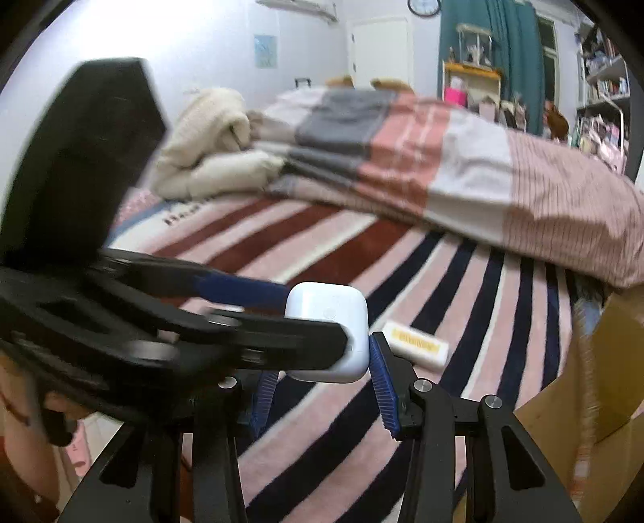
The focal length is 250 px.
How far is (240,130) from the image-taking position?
0.58m

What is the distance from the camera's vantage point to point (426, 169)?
1.442 feet

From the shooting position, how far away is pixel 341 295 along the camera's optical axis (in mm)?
121

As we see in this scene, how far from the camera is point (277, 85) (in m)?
1.99

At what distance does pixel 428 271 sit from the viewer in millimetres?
370

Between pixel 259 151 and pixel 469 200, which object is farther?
pixel 259 151

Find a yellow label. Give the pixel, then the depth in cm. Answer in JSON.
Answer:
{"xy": [417, 344], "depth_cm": 25.2}

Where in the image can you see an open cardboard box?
[596,402]

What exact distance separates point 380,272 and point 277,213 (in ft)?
0.88

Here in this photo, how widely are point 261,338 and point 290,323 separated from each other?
12 millimetres

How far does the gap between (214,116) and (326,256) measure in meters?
0.51

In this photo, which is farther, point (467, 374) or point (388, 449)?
point (467, 374)

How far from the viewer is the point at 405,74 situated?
2.10 meters

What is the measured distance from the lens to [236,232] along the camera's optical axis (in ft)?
1.52

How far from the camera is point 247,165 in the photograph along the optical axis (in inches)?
21.47

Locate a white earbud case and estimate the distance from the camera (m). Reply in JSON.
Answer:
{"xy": [329, 301], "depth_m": 0.118}

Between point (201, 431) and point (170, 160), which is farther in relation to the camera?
point (170, 160)

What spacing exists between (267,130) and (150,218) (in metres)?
0.41

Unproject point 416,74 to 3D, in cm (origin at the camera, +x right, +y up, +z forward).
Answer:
(111.3, 231.9, 202.1)

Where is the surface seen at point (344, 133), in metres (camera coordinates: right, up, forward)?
(0.056, 0.326, 0.508)
